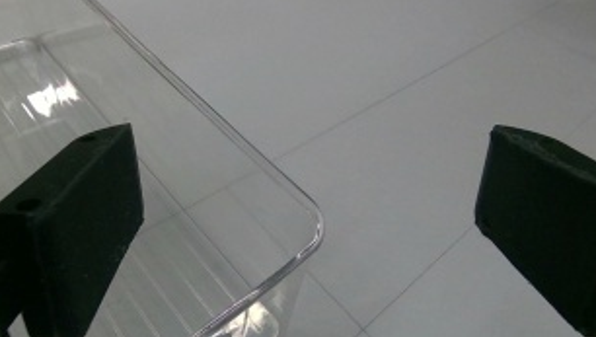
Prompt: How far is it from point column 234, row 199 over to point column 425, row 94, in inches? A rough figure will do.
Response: 6 inches

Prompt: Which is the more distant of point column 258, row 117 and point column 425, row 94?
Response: point column 425, row 94

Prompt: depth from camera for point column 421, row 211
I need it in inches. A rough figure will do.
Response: 8 inches

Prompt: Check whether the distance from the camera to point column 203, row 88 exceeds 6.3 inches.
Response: yep

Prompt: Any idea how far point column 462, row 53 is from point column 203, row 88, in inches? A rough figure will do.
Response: 8 inches

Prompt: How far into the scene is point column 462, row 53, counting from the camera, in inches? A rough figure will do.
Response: 13 inches

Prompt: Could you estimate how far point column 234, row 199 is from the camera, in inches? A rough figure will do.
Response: 8 inches

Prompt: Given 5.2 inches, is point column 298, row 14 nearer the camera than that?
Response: nope

